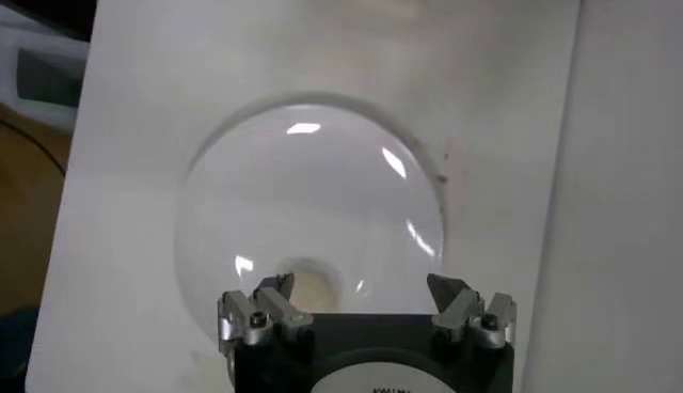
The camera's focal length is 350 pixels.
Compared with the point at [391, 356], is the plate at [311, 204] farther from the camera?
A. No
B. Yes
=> B
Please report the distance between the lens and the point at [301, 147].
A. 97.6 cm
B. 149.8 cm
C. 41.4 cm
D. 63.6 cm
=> C
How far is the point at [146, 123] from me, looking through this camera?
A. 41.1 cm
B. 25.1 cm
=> A
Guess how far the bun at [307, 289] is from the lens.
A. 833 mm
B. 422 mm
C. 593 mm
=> B
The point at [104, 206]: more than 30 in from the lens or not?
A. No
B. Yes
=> A
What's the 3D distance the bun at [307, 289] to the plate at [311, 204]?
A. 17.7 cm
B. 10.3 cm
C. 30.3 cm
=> B
